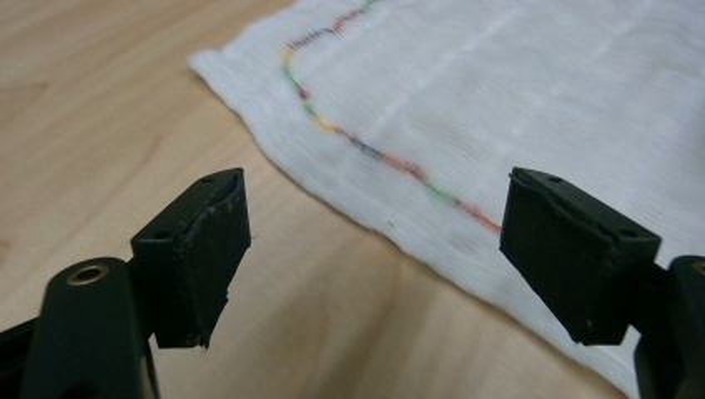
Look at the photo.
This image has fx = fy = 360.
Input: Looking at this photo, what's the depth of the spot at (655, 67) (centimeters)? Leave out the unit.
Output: 18.8
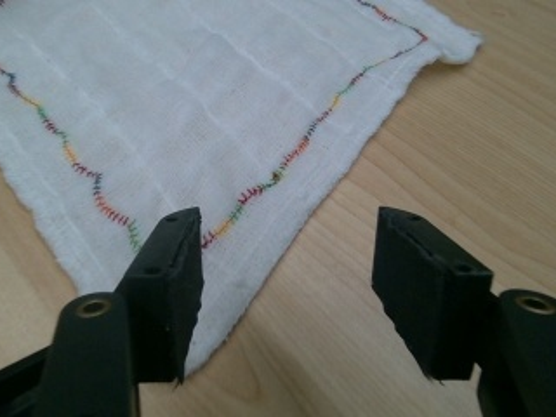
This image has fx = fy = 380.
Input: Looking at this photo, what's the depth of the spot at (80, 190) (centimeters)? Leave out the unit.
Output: 16.6
